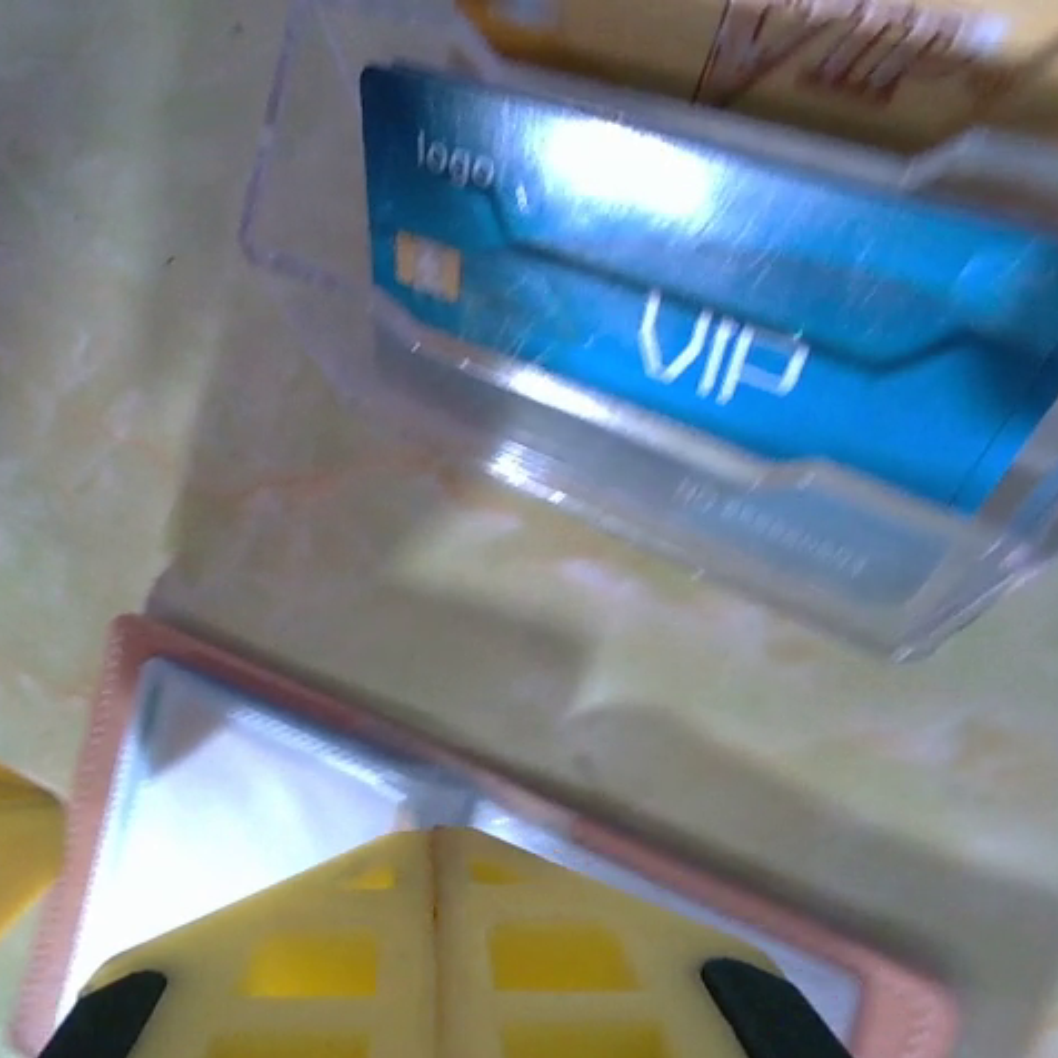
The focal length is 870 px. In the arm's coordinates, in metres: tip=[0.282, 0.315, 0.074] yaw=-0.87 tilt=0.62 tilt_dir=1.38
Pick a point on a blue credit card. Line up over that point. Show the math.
Blue credit card: at (679, 334)
Going straight down, the gripper lands at: (575, 759)
Error right in the picture ≈ 0.024 m
Error up in the picture ≈ 0.062 m
Picture right, in the arm's axes = (cos(yaw), sin(yaw)) = (cos(-0.87), sin(-0.87)) = (0.645, -0.764)
Picture up, in the arm's axes = (-sin(yaw), cos(yaw)) = (0.764, 0.645)
Move = error right × picture right + error up × picture up = 0.024 × (0.645, -0.764) + 0.062 × (0.764, 0.645) = (0.063, 0.022) m
New position = tip + move = (0.282, 0.315) + (0.063, 0.022) = (0.345, 0.337) m
Length of the move = √(0.063² + 0.022²) = 0.067 m
Already lined up (within 0.02 m)? 0.067 ≥ 0.02, so no
